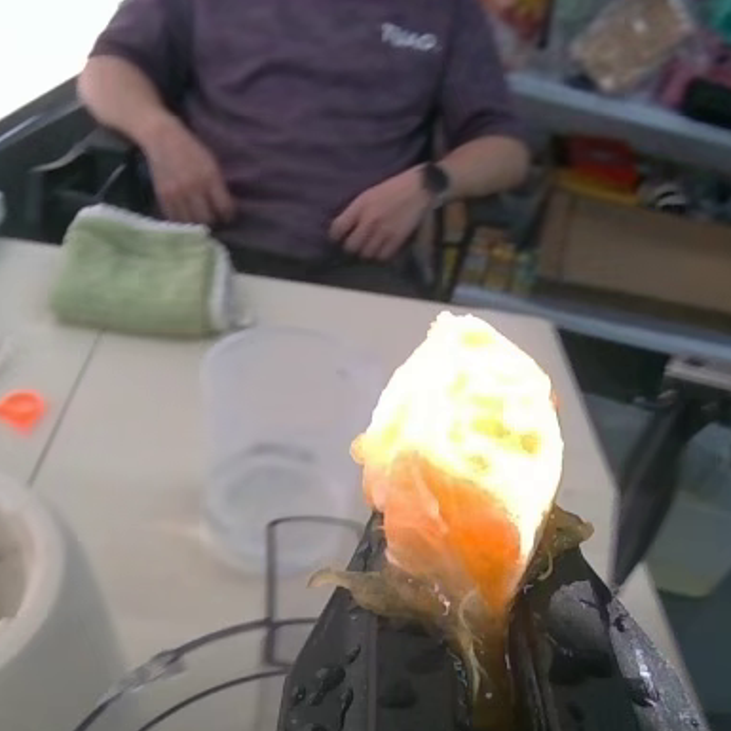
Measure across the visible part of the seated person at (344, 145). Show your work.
Real span ≈ 50.4 cm
Edges: (135, 145), (526, 145)
Span in the image = 526 − 135 = 391 px
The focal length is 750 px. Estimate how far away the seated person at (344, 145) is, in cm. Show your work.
Depth = focal length × real span ÷ span in the image = 750 × 50.4 ÷ 391 = 96.7 cm
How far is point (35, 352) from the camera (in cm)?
52.2
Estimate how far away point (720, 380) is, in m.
0.221
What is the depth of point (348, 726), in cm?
6.2
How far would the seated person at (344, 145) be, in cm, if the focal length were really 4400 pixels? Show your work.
Depth = focal length × real span ÷ span in the image = 4400 × 50.4 ÷ 391 = 567.2 cm
